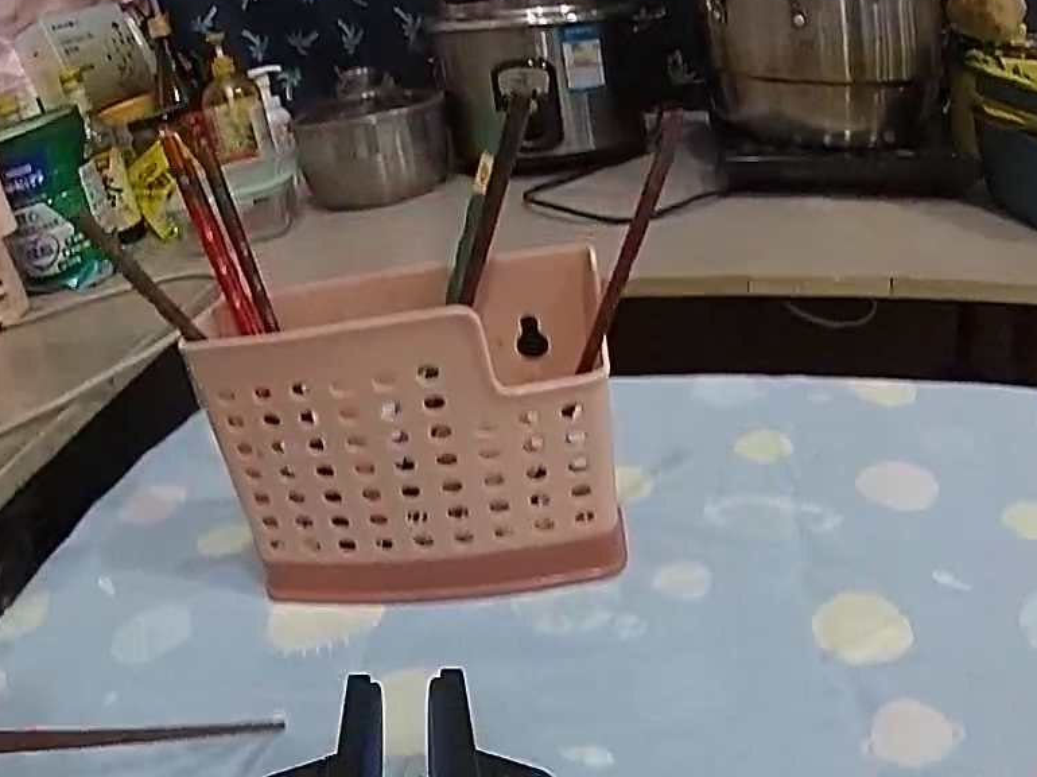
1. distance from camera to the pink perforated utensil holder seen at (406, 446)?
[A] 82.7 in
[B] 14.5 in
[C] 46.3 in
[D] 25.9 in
[B]
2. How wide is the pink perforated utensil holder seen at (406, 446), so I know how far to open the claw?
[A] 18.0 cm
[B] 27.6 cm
[A]
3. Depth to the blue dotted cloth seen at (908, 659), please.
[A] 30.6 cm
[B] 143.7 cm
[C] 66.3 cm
[A]
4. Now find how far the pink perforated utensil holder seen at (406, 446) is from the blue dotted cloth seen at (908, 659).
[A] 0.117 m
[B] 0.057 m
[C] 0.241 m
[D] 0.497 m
[C]
